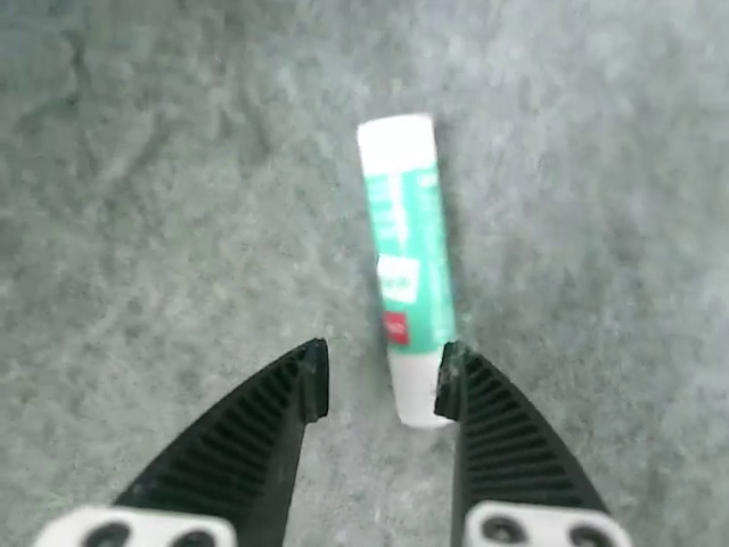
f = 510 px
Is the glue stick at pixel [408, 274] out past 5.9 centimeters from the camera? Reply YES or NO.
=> YES.
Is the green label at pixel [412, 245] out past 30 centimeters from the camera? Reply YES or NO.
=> NO.
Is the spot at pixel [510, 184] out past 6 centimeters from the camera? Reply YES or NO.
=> YES.
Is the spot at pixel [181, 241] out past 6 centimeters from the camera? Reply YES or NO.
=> YES.
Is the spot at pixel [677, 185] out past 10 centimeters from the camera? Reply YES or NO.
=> YES.
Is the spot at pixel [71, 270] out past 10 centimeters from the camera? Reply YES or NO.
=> YES.
